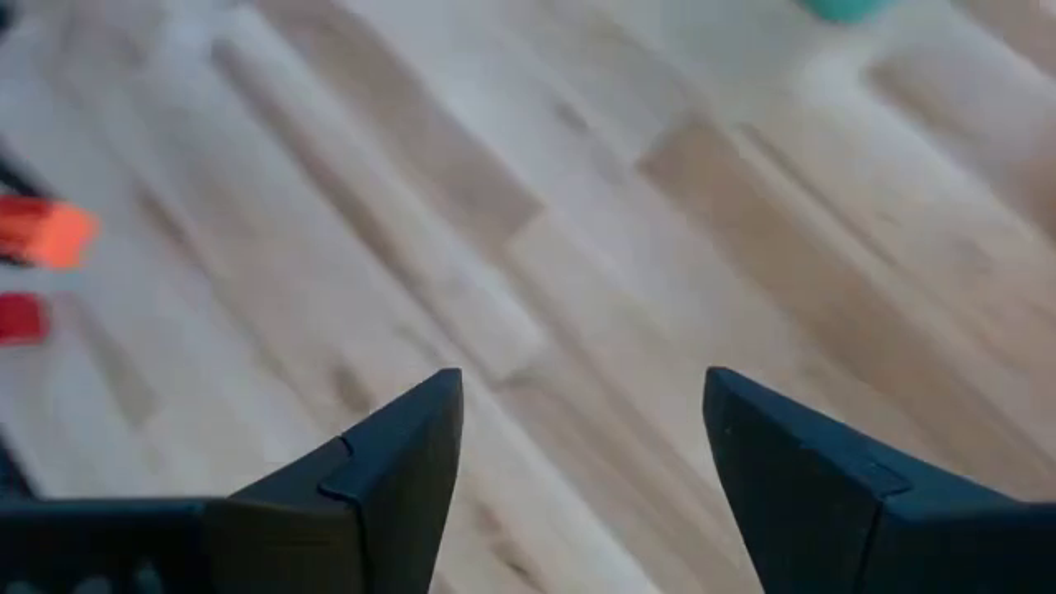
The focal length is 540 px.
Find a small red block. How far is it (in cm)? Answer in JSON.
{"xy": [23, 311], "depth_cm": 36.9}
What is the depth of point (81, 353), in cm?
37.0
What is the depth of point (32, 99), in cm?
38.2
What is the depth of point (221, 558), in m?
0.037
